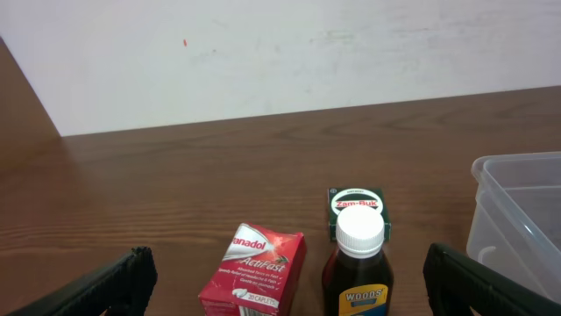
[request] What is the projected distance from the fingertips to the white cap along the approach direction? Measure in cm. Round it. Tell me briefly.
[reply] Still 7cm.
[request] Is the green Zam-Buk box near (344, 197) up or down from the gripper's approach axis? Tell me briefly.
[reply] You'd move down.
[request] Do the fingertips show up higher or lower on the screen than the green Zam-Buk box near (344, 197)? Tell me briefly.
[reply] In the image, the fingertips appear lower than the green Zam-Buk box near (344, 197).
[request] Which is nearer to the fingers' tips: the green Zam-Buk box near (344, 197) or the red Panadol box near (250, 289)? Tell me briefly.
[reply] The red Panadol box, it's closer.
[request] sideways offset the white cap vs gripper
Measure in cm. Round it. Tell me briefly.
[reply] I'd say 5cm to the right.
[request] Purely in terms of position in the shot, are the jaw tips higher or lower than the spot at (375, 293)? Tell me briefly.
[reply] In the shot, the jaw tips appear higher than the spot at (375, 293).
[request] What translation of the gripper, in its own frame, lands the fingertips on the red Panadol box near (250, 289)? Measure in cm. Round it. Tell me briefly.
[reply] You'd move 3cm to the left, 13cm down and 9cm forward.
